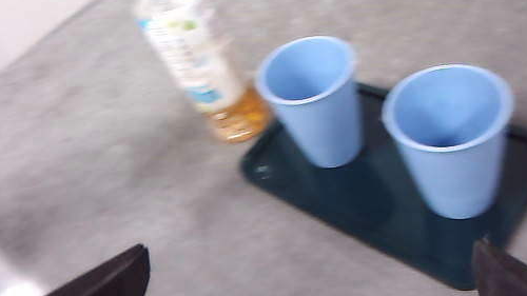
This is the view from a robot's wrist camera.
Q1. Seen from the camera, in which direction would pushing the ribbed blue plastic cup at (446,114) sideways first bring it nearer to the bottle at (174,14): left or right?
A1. left

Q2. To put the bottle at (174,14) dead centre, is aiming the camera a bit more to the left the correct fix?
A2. yes

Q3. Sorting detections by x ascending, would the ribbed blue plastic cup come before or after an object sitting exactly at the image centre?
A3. after

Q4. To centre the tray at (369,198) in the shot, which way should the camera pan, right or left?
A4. right

